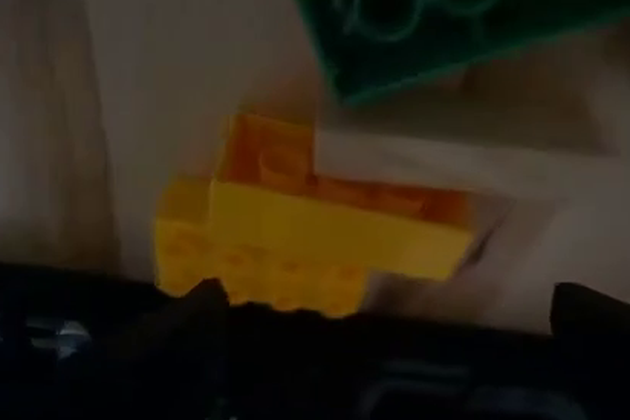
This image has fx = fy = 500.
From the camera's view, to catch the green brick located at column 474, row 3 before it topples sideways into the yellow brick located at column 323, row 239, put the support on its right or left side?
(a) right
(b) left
b
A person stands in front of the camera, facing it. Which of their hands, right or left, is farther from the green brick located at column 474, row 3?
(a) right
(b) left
a
